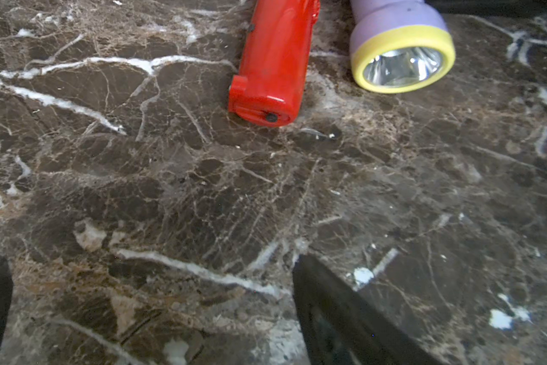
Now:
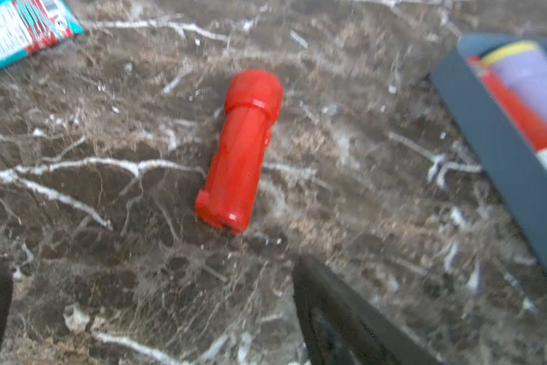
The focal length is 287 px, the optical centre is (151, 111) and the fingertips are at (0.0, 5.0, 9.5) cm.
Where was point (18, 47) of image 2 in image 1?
out of view
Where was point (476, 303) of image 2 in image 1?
out of view
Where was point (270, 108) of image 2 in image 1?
out of view
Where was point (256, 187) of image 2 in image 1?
[305, 67]
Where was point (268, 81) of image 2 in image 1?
out of view
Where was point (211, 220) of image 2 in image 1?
[249, 113]
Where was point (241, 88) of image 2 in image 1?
out of view
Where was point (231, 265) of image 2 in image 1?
[276, 165]
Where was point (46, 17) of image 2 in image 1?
out of view
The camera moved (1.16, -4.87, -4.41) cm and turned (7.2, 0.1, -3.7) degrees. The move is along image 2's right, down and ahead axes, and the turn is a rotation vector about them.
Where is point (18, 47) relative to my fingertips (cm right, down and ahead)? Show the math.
Match in image 1: out of view, so can't triangulate
Depth ≈ 27.2 cm
Right of the camera ≈ -12.6 cm
Down from the camera ≈ -5.6 cm
Offset = (right, down, depth) - fingertips = (-12.6, -5.6, 27.2) - (0.0, 5.0, 9.5) = (-12.6, -10.6, 17.7) cm
If I closed now, would that point be between the fingertips? no
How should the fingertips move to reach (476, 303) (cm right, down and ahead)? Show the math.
Match in image 1: out of view, so can't triangulate
Depth ≈ 20.1 cm
Right of the camera ≈ 22.9 cm
Down from the camera ≈ 12.6 cm
Offset = (right, down, depth) - fingertips = (22.9, 12.6, 20.1) - (0.0, 5.0, 9.5) = (22.9, 7.6, 10.6) cm
If I closed now, would that point be between the fingertips? no
